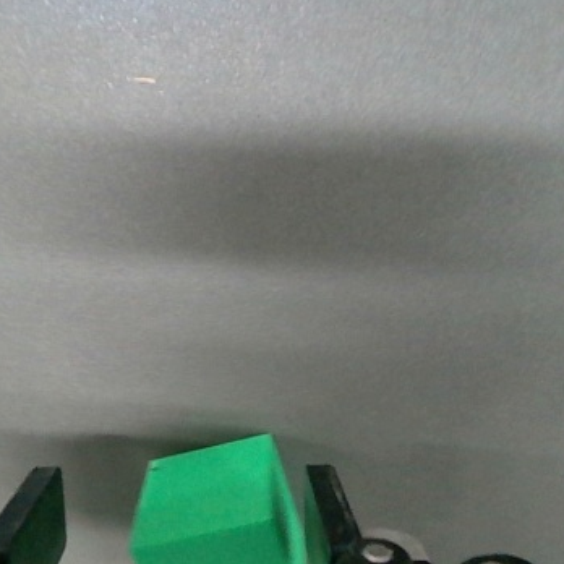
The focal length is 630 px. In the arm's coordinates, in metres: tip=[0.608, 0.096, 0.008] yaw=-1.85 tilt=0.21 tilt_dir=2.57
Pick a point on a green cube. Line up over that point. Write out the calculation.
Green cube: at (219, 542)
Spot straight below the gripper: (184, 523)
Offset right in the picture ~ 0.011 m
Offset up in the picture ~ 0.012 m (measured parallel to the ground, though from here the point appears below the landing spot)
Picture right, in the arm's axes = (cos(yaw), sin(yaw)) = (cos(-1.85), sin(-1.85)) = (-0.276, -0.961)
Picture up, in the arm's axes = (-sin(yaw), cos(yaw)) = (0.961, -0.276)
Move = offset right * picture right + offset up * picture up = 0.011 * (-0.276, -0.961) + 0.012 * (0.961, -0.276) = (0.008, -0.014) m
Goal = tip + move = (0.608, 0.096) + (0.008, -0.014) = (0.616, 0.082) m
Length of the move = sqrt(0.008**2 + (-0.014)**2) = 0.016 m
Lined up before the move (within 0.02 m)? 0.016 < 0.02, so yes
